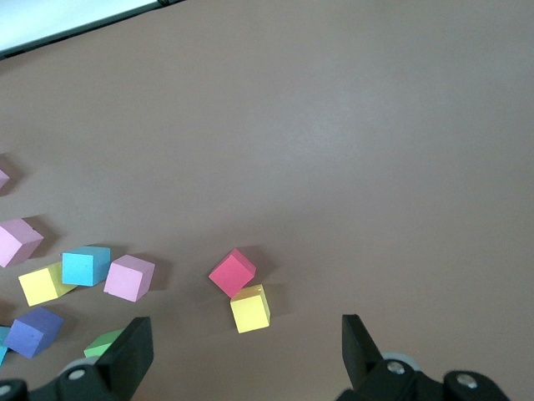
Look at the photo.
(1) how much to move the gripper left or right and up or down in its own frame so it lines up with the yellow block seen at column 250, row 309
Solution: In the end effector's frame, pointing the fingers straight at the yellow block seen at column 250, row 309 calls for a shift of 1.9cm left and 18.6cm down.
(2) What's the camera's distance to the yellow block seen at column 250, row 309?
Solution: The depth at the yellow block seen at column 250, row 309 is 59.1cm.
